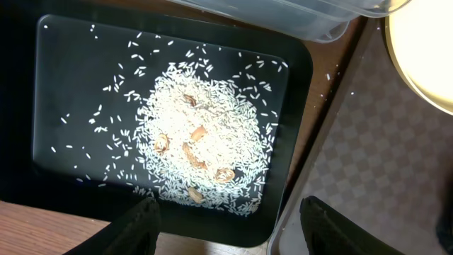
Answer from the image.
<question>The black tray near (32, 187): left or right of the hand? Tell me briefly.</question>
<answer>Relative to the gripper, the black tray near (32, 187) is on the left.</answer>
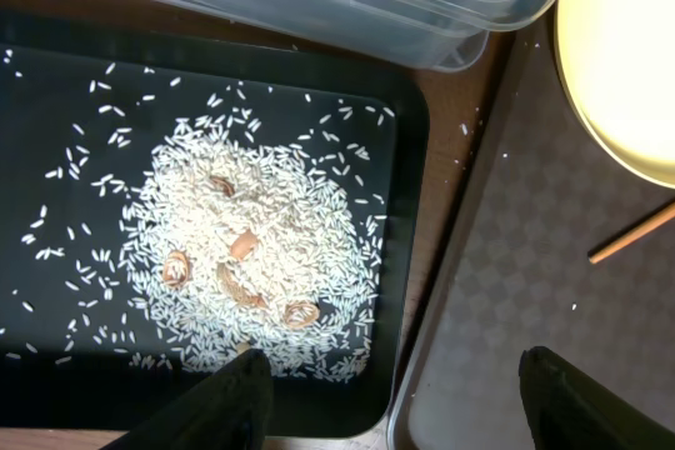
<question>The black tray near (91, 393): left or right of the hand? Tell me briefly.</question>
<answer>Relative to the gripper, the black tray near (91, 393) is on the left.</answer>
